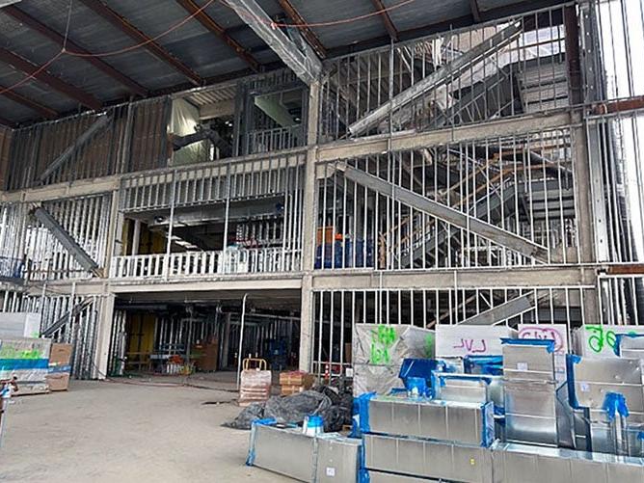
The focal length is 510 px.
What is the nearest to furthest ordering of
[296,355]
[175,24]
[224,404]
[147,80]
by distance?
[224,404] < [175,24] < [147,80] < [296,355]

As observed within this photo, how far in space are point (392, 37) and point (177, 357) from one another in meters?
14.8

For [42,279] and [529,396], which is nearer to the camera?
[529,396]

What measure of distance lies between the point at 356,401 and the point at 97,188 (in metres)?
14.7

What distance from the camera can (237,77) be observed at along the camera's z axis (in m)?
16.5

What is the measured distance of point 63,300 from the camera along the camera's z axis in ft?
56.9

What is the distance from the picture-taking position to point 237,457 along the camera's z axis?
6.50 metres

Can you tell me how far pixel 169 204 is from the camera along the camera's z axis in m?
16.4

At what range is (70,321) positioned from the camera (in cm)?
1686

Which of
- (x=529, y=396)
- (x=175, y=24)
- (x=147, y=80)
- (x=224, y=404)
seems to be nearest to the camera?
(x=529, y=396)

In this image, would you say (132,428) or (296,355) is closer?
(132,428)

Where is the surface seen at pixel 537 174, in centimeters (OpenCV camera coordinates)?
(573, -179, 1346)

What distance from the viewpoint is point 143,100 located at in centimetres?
1789

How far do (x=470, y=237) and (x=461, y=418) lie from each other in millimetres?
7927

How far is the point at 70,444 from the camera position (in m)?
6.91

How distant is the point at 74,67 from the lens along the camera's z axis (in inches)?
644

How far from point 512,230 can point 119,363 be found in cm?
1432

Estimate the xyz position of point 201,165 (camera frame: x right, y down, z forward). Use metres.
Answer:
(-3.77, -2.40, 15.91)

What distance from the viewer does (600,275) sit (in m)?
10.1

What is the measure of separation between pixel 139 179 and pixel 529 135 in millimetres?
12252

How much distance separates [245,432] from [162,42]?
464 inches

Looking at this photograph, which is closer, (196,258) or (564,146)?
(564,146)

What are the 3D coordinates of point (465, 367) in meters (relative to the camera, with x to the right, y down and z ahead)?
(1.78, 1.57, 6.30)
